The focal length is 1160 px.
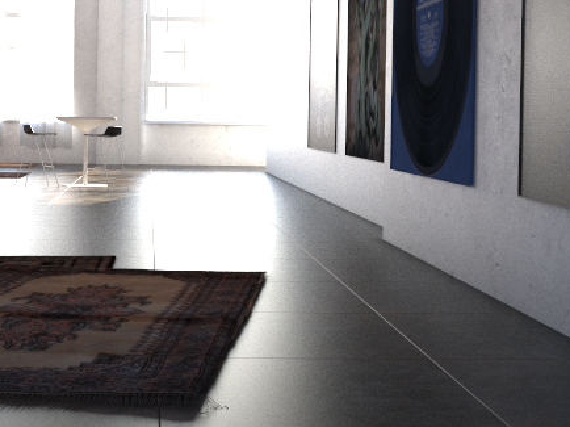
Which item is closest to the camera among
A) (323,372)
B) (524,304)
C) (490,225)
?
(323,372)

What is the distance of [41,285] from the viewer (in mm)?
6281

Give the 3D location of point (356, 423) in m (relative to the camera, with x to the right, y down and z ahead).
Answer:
(0.22, 0.66, 3.75)

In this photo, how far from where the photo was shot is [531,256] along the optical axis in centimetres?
588

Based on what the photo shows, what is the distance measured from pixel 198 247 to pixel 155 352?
3987 mm

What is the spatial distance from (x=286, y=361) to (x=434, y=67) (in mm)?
3624

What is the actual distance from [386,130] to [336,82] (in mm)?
3923

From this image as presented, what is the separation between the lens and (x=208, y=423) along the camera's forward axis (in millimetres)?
3694

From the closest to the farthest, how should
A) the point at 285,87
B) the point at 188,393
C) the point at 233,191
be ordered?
the point at 188,393 → the point at 233,191 → the point at 285,87

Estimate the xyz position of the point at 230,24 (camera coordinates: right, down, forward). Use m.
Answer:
(-1.11, -3.84, 23.39)

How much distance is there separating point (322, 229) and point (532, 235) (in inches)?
177

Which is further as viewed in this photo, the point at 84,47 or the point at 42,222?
the point at 84,47

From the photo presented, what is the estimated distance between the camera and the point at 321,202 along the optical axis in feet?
44.2

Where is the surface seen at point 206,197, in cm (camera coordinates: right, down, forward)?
(-94, -19, 1395)

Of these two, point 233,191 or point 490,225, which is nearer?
point 490,225

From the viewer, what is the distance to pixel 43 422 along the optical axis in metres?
3.65

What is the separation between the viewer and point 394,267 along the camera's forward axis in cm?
772

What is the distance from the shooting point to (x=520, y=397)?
417 centimetres

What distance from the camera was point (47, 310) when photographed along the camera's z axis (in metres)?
5.52

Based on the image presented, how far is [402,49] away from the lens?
28.7 ft

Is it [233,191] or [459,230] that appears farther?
[233,191]

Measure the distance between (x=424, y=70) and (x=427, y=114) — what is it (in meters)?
0.32

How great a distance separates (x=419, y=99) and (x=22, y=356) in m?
4.42
